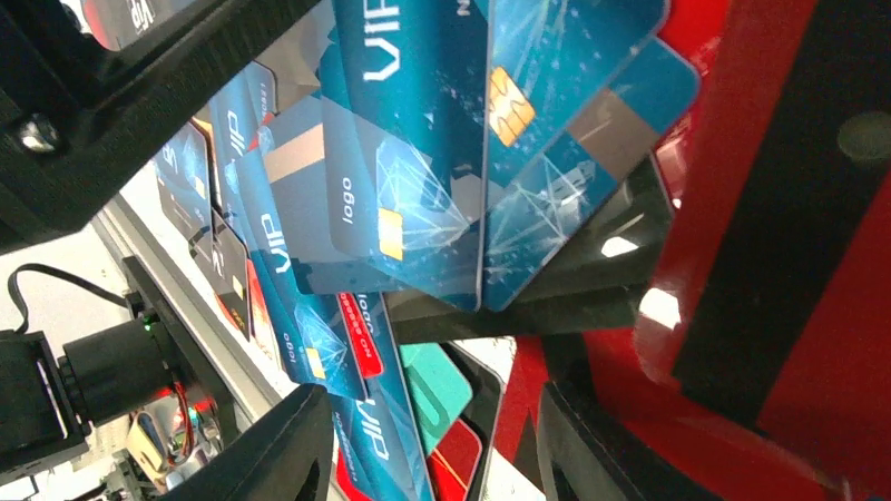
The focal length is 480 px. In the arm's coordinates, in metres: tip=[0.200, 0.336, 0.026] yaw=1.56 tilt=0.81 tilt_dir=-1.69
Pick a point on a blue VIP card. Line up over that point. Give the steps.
Blue VIP card: at (556, 194)
Spot straight below the gripper: (494, 373)
Gap right in the picture: about 0.016 m
Gap up in the picture: about 0.044 m
Picture right, in the arm's axes = (cos(yaw), sin(yaw)) = (cos(1.56), sin(1.56)) = (0.011, 1.000)
Picture up, in the arm's axes = (-sin(yaw), cos(yaw)) = (-1.000, 0.011)
Move = gap right * picture right + gap up * picture up = 0.016 * (0.011, 1.000) + 0.044 * (-1.000, 0.011) = (-0.044, 0.016) m
Target = tip + move = (0.200, 0.336) + (-0.044, 0.016) = (0.156, 0.352) m
Distance to move = sqrt((-0.044)^2 + 0.016^2) = 0.047 m
Lined up already (within 0.02 m)? 0.047 >= 0.02, so no
